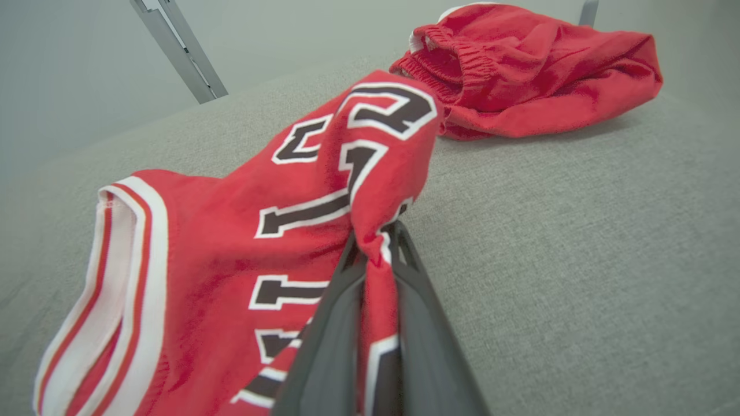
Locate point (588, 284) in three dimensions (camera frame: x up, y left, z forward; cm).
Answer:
(-3.7, -10.0, 12.9)

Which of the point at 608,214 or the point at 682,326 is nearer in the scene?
the point at 682,326

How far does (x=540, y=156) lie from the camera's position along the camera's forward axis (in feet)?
0.60

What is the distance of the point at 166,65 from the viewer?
0.61 m

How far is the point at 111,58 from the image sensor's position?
22.65 inches

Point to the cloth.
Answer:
[370, 255]

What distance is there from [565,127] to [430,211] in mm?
113

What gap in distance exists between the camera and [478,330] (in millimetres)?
129

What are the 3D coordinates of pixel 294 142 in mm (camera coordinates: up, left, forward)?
(26, 32, 120)

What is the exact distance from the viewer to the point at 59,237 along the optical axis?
22.8cm

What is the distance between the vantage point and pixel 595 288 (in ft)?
0.42

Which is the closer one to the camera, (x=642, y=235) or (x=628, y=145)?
(x=642, y=235)

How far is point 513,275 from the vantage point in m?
0.14

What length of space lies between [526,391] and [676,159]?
0.17 metres

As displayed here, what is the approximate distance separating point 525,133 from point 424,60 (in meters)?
0.10

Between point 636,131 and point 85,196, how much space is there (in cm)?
45.9

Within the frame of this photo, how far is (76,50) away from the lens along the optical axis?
0.55 m
